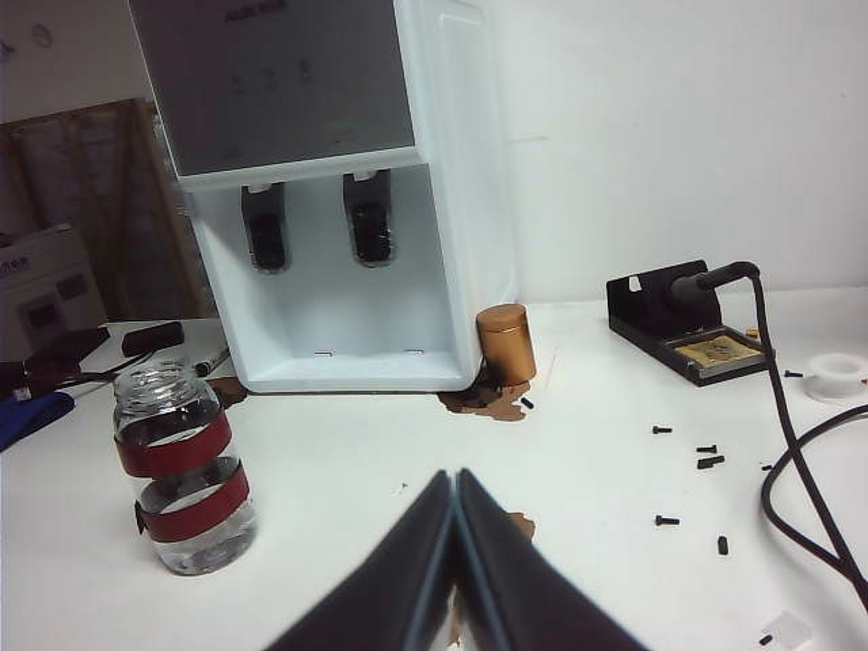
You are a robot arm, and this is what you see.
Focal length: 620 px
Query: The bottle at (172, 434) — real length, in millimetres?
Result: 138
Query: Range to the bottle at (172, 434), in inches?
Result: 14.3
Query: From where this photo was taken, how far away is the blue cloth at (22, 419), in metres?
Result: 0.629
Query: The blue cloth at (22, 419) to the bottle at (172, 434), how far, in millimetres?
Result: 380
